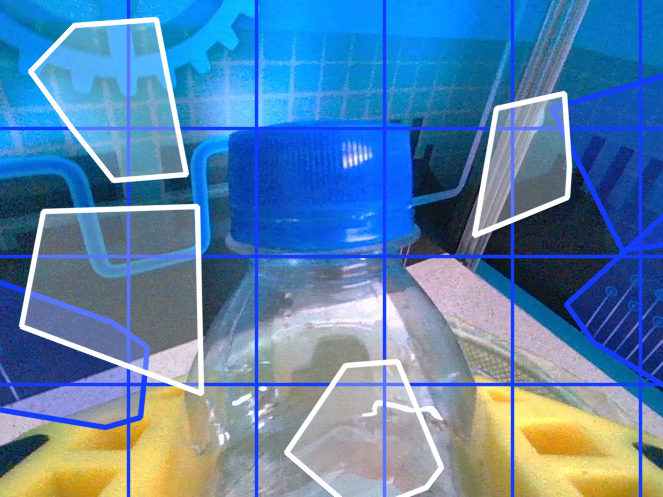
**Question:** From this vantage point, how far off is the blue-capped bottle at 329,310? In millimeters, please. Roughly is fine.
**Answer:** 73 mm

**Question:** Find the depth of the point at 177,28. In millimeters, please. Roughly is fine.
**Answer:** 358 mm

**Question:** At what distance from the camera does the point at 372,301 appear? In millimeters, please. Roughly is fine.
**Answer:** 75 mm

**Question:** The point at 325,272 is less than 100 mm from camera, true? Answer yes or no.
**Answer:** yes

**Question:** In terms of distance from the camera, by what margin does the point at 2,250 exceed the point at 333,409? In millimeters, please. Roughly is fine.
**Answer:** 312 mm

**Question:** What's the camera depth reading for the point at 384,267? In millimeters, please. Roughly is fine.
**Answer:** 79 mm

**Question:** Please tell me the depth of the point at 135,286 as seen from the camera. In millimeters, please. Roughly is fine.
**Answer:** 478 mm

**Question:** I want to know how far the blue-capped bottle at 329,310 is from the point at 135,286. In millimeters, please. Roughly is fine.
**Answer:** 468 mm

